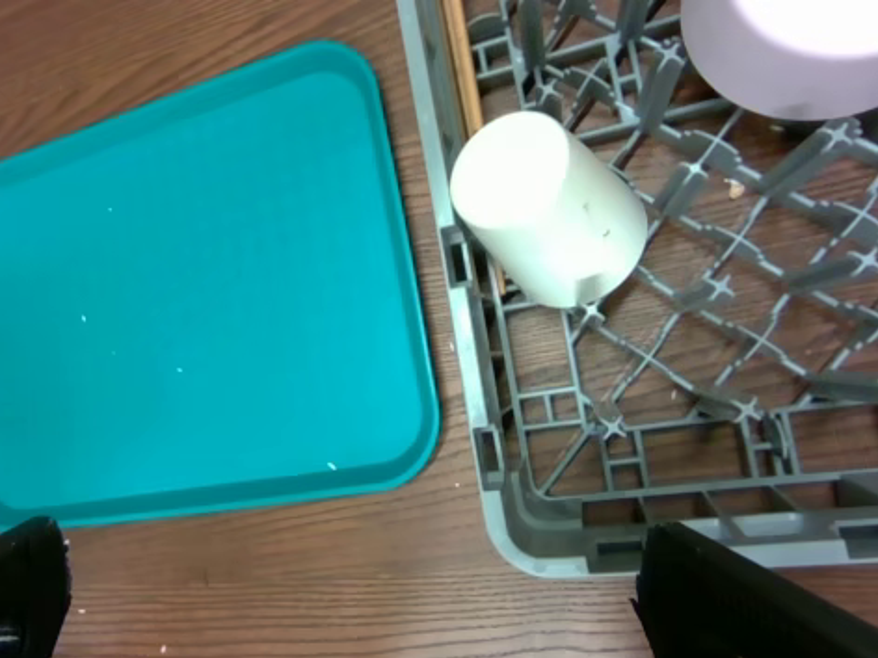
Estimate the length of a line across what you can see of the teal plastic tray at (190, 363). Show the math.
True span ≈ 30.3 cm
Edge pixels: (139, 107), (212, 510)
Span in pixels = √((212 - 139)² + (510 - 107)²) = 410 px
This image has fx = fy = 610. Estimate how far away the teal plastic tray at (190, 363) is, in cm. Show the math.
Distance from the camera = focal length · true span / span in pixels = 610 · 30.3 / 410 = 45.1 cm
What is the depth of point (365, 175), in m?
0.405
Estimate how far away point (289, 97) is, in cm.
42.7
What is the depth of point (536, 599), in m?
0.362
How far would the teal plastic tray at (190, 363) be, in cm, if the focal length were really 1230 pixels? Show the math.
Distance from the camera = focal length · true span / span in pixels = 1230 · 30.3 / 410 = 90.9 cm
